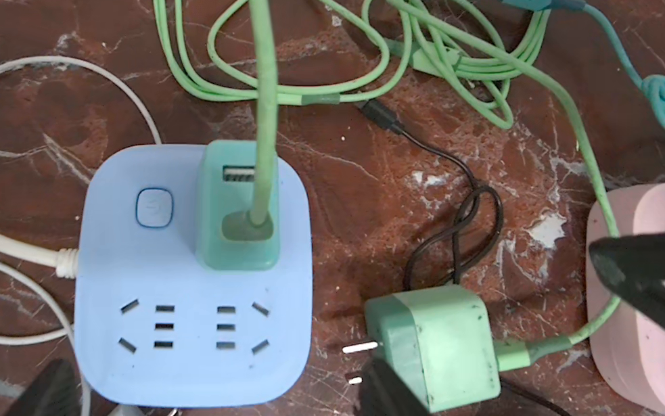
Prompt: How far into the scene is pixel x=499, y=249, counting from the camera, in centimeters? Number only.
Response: 26.6

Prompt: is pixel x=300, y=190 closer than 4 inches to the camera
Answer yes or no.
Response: No

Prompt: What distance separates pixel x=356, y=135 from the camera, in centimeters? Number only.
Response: 24.8

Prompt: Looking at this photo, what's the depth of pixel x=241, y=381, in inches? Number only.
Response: 7.5

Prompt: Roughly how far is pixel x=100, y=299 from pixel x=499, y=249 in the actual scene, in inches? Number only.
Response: 7.7

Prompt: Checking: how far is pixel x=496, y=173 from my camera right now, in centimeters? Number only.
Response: 27.0

